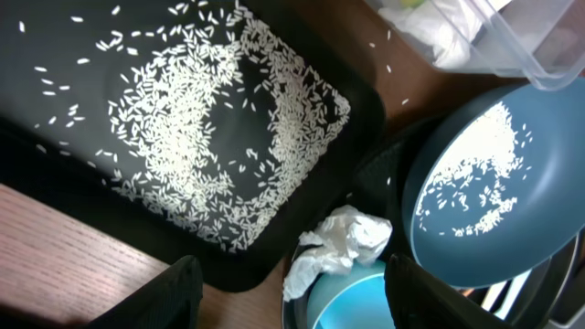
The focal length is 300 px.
If you guide a person facing the camera toward the large blue dish seen at (x=473, y=260) by clock directions, with 12 straight ahead, is it closer to 3 o'clock or 9 o'clock?
9 o'clock
If a left-to-right scan line sweeps across the photo, does it pass the gripper after or before the white tissue seen at (x=352, y=233)?
before
